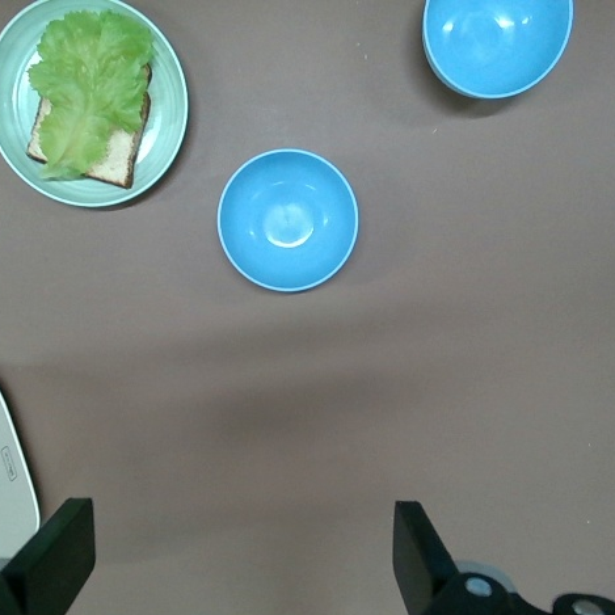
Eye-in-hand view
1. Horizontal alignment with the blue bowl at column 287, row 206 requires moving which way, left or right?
right
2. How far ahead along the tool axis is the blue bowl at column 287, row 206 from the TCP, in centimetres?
37.1
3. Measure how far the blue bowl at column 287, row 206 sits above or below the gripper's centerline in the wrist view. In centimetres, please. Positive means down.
-14.7
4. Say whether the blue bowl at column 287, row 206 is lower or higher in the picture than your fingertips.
higher
